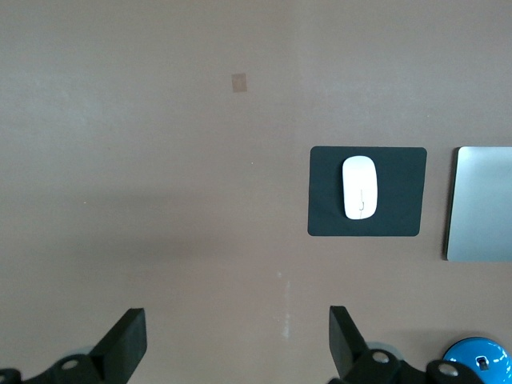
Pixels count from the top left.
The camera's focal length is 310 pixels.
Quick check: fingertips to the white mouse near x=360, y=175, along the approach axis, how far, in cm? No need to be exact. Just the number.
38
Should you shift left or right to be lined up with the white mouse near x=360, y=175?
right
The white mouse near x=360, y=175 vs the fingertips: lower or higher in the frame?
higher
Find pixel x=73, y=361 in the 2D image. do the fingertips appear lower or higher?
higher
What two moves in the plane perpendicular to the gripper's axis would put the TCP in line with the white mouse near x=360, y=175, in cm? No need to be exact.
right 18; up 6
